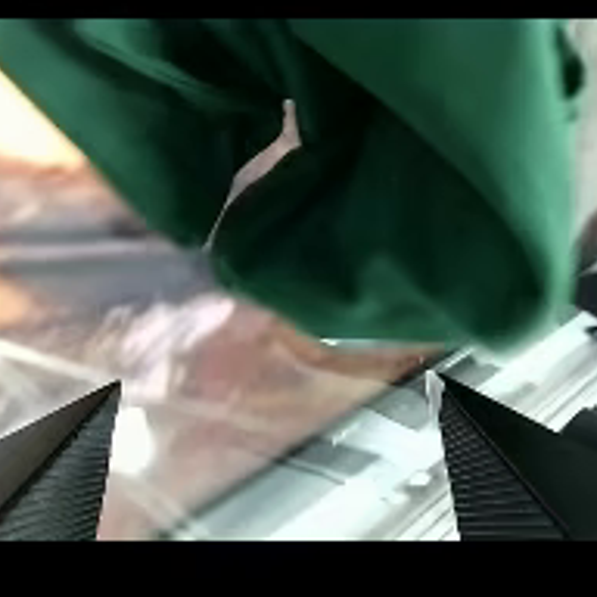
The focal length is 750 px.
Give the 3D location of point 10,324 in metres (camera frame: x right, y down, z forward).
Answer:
(-0.103, 0.010, 0.265)

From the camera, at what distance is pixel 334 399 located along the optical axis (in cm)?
44.4

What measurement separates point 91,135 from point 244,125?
69mm

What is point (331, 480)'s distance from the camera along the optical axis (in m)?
0.471

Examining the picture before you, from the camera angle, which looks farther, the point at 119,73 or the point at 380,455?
the point at 380,455

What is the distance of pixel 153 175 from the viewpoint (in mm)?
279

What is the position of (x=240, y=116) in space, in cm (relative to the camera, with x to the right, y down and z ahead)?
(-2.3, -7.3, 29.7)

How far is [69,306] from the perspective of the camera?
0.280m

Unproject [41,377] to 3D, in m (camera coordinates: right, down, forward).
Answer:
(-0.098, 0.030, 0.284)

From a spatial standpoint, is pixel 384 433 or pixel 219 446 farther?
pixel 384 433

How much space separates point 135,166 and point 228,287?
8.5cm

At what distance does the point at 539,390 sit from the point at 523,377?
1.82 inches

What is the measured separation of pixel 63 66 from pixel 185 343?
0.451 ft

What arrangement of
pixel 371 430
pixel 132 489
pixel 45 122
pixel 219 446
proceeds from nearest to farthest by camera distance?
pixel 219 446 → pixel 45 122 → pixel 132 489 → pixel 371 430

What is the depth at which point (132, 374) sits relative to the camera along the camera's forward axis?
0.317 metres

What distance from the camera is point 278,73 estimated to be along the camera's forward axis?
289 millimetres

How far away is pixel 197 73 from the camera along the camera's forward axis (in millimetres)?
272

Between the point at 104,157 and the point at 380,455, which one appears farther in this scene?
the point at 380,455

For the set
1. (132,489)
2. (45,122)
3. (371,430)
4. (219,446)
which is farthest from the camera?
(371,430)

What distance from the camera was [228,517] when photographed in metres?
0.114

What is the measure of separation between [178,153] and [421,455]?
0.342 meters

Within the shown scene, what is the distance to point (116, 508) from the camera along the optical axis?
340 millimetres

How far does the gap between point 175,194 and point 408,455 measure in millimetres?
315
